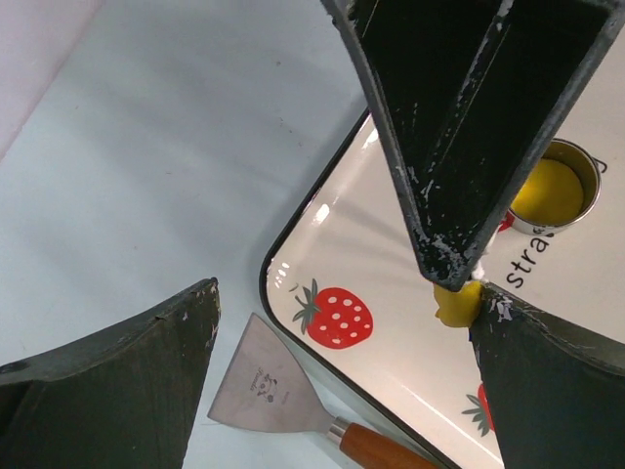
* **the spot at column 547, row 157 camera distance (inches):** 11.0
* **viewer distance to the spot at column 359, row 403 (inches):** 11.8
* **depth at the spot at column 603, row 274 (inches):** 10.3
* **closer to viewer the spot at column 431, row 235 vs the spot at column 91, row 286:** spot at column 431, row 235
* **the spot at column 575, row 218 distance to camera (inches):** 9.7
* **lens-to-spot at column 187, row 242 distance (inches):** 15.0
* **point-to-point distance the spot at column 575, row 218–the spot at column 359, row 403 (inches):** 7.5
* **3D distance between the spot at column 431, row 235 and the spot at column 187, row 242 (inches):** 11.8
